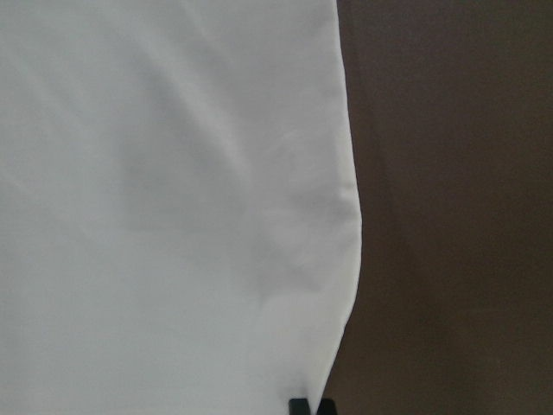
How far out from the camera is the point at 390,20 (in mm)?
196

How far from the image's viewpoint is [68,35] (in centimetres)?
22.5

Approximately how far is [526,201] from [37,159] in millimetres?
258

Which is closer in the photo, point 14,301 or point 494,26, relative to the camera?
point 494,26

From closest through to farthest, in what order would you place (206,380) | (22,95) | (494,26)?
1. (494,26)
2. (206,380)
3. (22,95)

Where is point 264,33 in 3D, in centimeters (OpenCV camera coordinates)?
(-0.7, -9.0, 20.7)

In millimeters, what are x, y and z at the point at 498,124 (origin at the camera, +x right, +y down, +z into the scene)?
(103, -38, 186)

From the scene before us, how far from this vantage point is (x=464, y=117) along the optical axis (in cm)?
18.9

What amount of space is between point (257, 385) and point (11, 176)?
182 millimetres

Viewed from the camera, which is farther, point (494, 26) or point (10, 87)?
point (10, 87)

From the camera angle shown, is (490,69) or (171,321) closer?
(490,69)

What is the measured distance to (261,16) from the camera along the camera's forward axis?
207 mm

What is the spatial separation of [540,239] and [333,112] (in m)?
0.113

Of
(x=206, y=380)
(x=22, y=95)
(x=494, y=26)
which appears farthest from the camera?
(x=22, y=95)

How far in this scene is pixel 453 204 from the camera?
19.0 cm

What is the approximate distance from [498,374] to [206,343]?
0.469ft

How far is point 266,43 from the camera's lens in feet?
0.678

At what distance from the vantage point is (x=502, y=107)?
186 mm

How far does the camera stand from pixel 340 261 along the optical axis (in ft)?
0.640

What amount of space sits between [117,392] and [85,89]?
169 mm

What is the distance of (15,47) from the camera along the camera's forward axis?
0.761 ft

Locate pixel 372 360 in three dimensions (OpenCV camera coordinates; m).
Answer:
(0.047, 0.075, 0.195)

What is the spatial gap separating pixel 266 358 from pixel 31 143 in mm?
179
